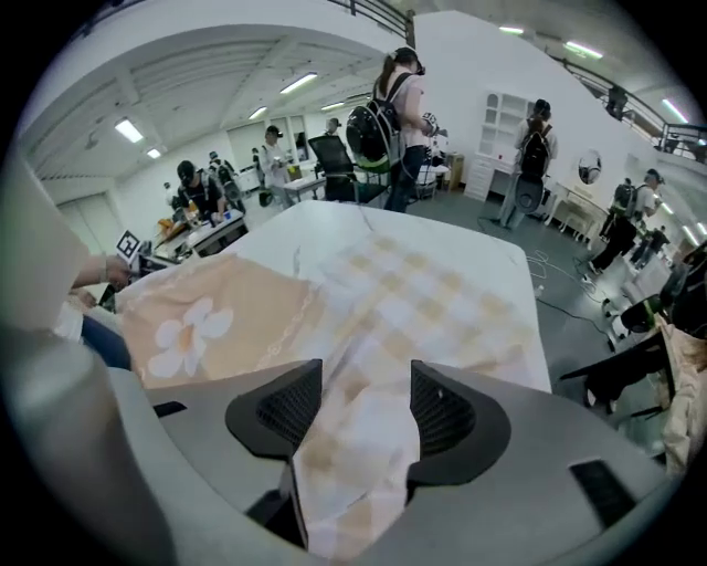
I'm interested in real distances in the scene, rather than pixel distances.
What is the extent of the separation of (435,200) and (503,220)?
40.69 inches

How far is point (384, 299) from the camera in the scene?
248 millimetres

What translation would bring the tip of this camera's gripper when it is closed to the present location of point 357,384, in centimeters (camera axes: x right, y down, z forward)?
(0.2, 6.3, 6.5)

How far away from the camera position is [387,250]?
1.074 ft

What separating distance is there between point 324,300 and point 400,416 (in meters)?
0.185

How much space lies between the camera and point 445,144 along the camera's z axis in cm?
224.3

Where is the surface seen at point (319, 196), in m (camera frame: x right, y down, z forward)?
(-0.657, -1.335, 2.398)

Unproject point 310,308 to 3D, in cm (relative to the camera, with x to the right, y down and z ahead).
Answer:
(-7.7, 4.1, 24.3)

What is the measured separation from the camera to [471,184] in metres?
2.304

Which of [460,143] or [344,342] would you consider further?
[460,143]

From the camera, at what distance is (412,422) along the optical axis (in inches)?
5.44

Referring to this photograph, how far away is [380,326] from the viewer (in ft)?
0.716

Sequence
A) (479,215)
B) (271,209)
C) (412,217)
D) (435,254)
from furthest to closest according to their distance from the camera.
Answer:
(271,209), (479,215), (412,217), (435,254)

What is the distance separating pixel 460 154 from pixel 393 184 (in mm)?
2446

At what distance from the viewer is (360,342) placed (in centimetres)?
20.6

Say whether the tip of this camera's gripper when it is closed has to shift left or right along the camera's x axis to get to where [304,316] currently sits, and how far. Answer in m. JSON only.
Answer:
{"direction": "left", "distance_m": 0.077}

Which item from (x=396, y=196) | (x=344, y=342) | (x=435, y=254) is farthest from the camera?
(x=396, y=196)

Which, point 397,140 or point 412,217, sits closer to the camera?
point 412,217

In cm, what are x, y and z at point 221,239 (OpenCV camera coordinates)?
(-159.5, -48.2, 154.0)

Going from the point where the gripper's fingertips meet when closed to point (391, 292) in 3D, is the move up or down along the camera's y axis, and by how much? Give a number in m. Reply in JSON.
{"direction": "up", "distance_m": 0.037}

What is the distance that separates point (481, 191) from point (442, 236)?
297.8 centimetres

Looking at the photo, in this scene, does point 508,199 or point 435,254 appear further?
point 508,199

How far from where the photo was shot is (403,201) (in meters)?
1.248

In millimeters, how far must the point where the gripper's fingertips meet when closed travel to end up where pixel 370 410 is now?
96

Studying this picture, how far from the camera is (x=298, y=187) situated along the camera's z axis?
1.760 meters

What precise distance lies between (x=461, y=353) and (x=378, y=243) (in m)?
0.252

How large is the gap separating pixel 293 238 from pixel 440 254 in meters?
0.341
